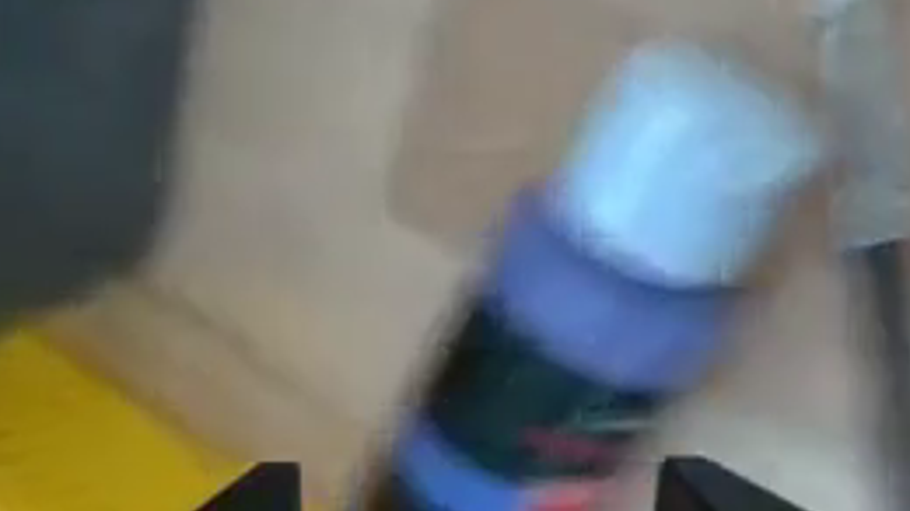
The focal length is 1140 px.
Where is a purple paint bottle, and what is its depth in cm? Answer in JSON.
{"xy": [589, 330], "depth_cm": 14.6}
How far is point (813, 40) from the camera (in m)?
0.152
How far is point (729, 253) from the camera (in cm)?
14.2
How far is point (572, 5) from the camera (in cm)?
17.1
